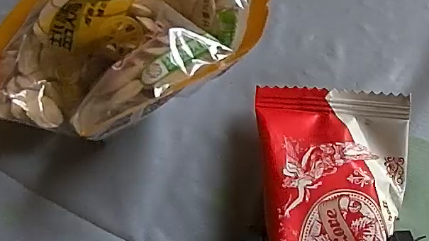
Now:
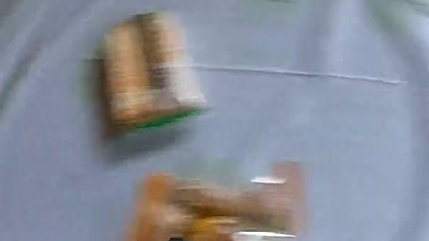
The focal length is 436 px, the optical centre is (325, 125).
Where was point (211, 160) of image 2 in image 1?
out of view
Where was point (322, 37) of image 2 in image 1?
out of view
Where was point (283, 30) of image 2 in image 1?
out of view
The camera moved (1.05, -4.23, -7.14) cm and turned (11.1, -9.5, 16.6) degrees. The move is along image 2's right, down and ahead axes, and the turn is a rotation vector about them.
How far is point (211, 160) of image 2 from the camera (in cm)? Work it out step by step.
Match in image 1: out of view, so can't triangulate
Depth ≈ 24.2 cm
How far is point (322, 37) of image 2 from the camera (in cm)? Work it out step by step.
Match in image 1: out of view, so can't triangulate
Depth ≈ 28.5 cm
